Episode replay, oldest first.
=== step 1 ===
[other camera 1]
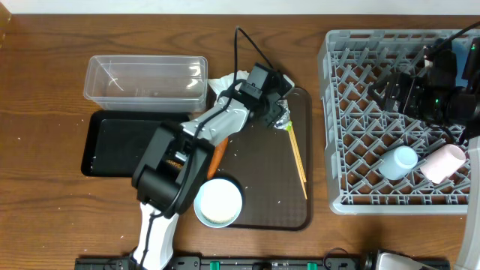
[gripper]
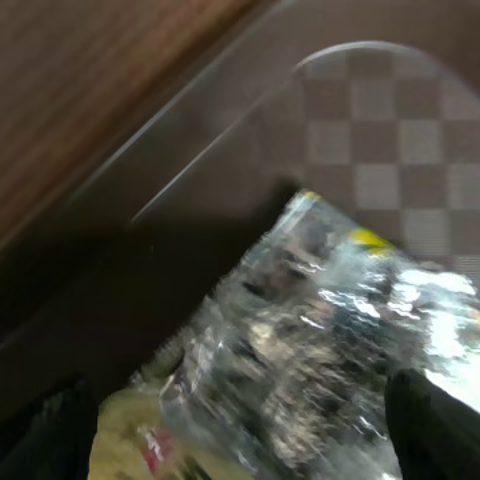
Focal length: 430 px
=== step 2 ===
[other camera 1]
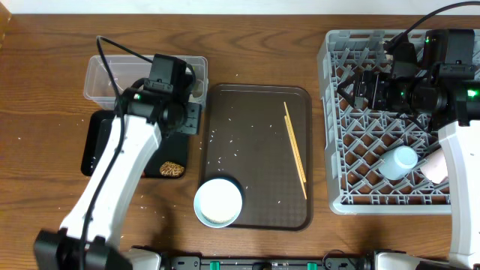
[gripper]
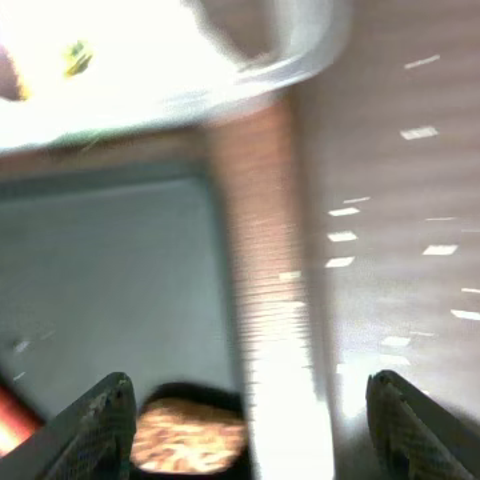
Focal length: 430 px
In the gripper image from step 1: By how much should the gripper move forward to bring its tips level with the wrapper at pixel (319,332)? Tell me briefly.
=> Estimated 14 mm.
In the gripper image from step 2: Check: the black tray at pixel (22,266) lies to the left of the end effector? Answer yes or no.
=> Yes.
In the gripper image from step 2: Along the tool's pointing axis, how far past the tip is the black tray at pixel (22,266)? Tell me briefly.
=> That'd be 144 mm.
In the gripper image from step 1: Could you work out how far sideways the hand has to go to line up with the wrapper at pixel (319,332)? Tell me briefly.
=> About 20 mm to the right, I think.
